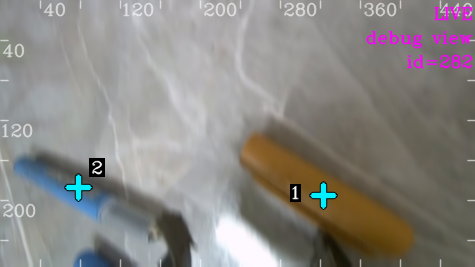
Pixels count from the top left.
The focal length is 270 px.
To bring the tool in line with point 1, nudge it right.
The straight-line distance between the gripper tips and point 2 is 4.0in.
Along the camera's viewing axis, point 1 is 3.5in out.
